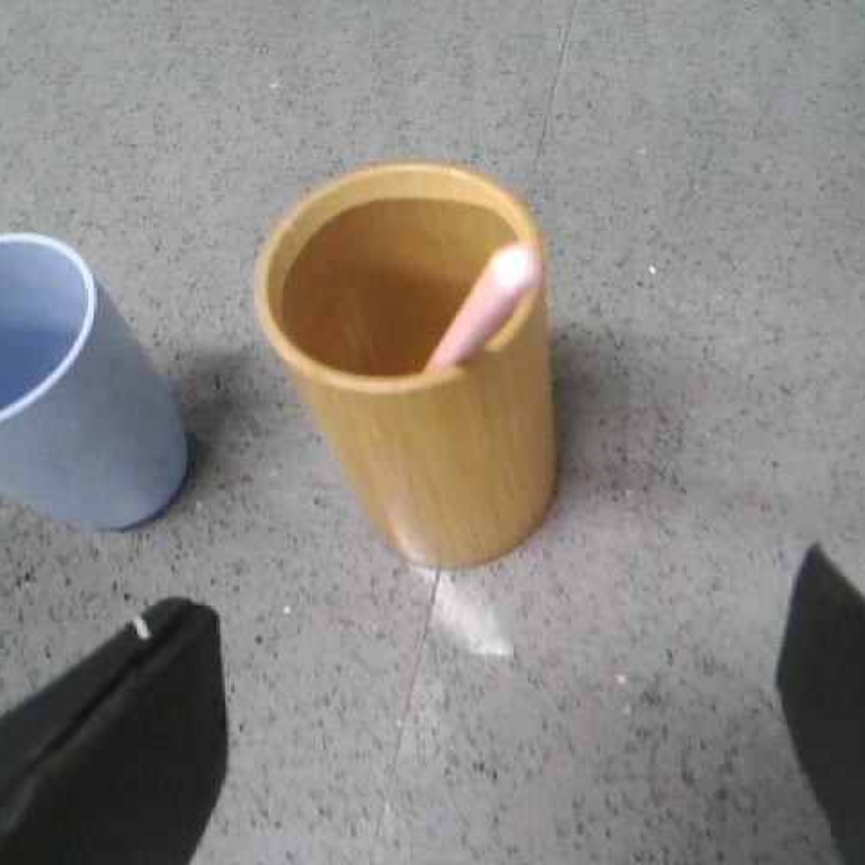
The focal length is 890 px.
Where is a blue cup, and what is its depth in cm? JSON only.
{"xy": [38, 395], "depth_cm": 26.9}
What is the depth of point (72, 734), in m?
0.081
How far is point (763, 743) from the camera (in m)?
0.296
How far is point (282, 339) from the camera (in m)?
0.237
